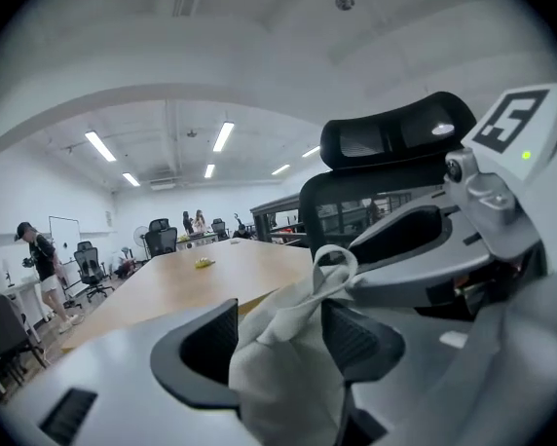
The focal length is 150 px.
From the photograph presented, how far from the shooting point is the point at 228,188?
6.204 m

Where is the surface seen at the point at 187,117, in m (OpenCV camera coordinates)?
(-2.103, -2.476, 2.693)

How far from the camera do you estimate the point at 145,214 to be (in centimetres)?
466.1

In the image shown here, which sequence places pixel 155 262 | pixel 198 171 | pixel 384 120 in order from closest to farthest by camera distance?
pixel 384 120 < pixel 155 262 < pixel 198 171

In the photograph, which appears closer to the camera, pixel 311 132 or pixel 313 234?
pixel 313 234

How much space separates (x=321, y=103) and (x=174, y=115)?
3036 millimetres

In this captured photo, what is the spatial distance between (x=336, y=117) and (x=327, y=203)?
2.651 metres

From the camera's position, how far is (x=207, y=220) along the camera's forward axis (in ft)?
18.788

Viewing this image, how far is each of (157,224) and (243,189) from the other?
16.316 ft

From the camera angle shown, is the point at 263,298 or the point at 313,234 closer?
the point at 263,298

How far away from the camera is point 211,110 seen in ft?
8.985

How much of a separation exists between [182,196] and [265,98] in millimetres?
5578

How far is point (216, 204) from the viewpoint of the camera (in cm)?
595.3

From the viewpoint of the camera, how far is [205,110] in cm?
267.9

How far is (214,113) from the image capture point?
2.876 m

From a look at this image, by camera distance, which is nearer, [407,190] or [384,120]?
[407,190]

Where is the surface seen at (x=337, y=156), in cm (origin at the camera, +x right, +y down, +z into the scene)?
(14.1, -16.1, 32.4)

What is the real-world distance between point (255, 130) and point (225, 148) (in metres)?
1.338

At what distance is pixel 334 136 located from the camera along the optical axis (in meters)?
0.321

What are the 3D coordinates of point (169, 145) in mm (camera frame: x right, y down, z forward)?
(-3131, -2270, 3435)

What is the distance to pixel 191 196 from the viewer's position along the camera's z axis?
5.574m

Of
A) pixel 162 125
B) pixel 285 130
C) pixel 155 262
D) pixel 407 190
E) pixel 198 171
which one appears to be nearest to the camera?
pixel 407 190

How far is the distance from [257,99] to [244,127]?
285.8 centimetres
